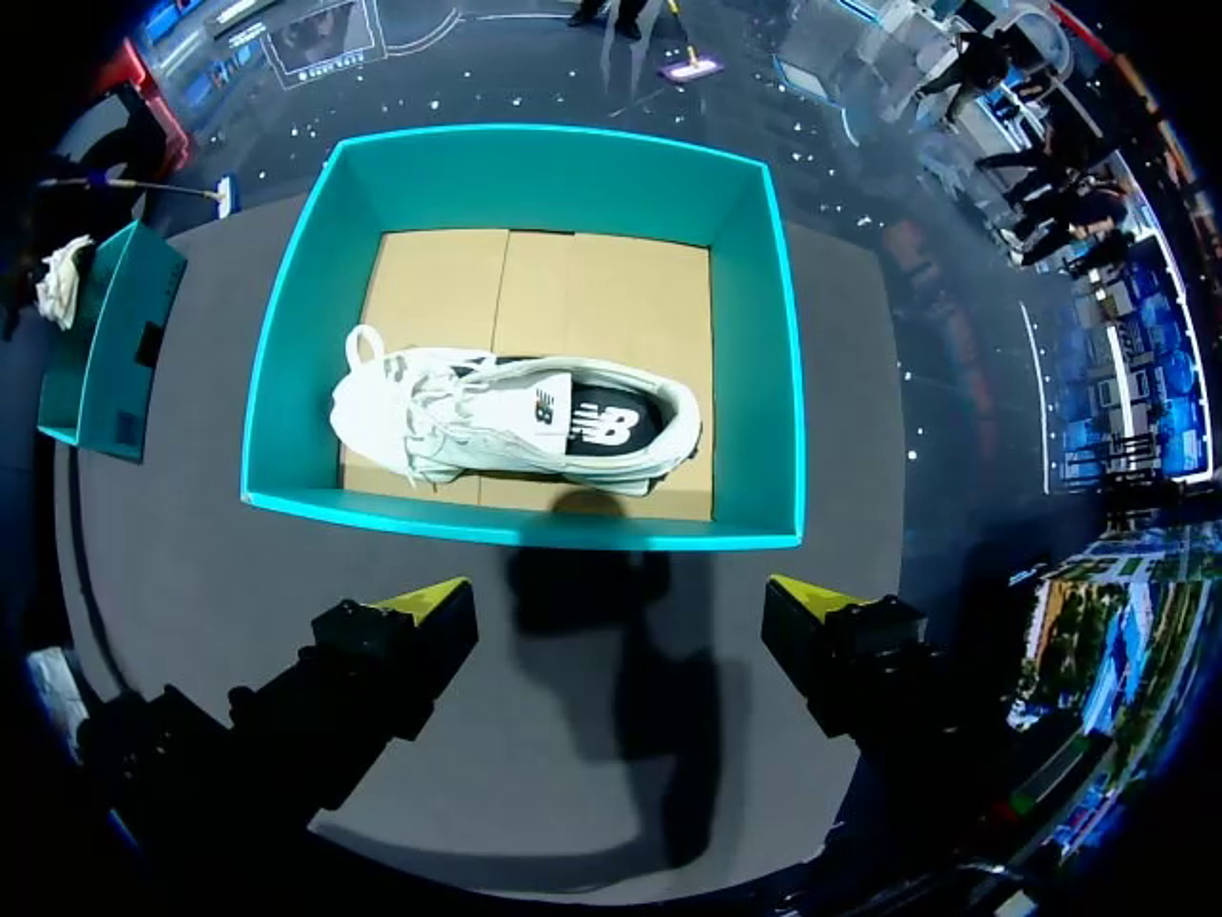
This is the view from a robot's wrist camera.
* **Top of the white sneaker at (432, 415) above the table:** 130mm
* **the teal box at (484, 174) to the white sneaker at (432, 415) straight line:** 216mm
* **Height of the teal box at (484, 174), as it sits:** 143mm
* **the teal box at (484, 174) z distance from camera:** 282mm
